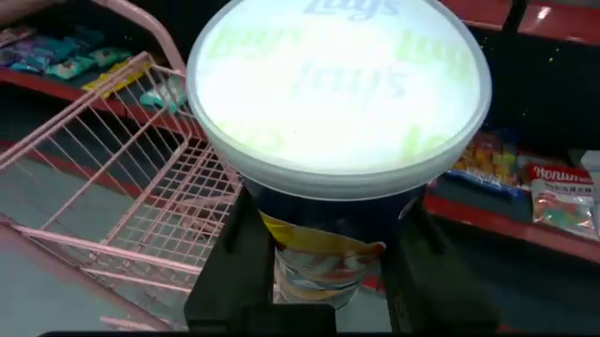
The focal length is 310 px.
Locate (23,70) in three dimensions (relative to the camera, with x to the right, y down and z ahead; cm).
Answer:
(-92.4, -35.2, 103.2)

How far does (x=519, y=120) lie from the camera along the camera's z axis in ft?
2.61

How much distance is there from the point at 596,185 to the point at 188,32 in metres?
1.17

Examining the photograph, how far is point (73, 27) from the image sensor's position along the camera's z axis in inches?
45.23

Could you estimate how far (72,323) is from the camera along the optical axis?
0.98m

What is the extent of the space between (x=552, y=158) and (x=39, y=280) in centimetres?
162.6

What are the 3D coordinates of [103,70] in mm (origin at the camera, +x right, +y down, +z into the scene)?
(-647, -347, 1016)

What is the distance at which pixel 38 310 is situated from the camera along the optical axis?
100.9 cm

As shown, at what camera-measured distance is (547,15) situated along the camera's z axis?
1.312 ft

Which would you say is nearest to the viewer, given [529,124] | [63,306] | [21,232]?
[21,232]

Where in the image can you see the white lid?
(338,94)

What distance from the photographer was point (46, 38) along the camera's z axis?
3.657ft

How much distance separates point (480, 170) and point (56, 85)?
49.32 inches

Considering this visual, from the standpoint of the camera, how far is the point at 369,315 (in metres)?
1.00

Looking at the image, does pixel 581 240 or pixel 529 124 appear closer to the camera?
pixel 581 240

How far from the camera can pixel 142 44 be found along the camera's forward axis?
1082 mm

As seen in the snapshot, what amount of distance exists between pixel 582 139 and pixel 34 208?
1887mm

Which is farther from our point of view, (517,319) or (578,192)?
(517,319)
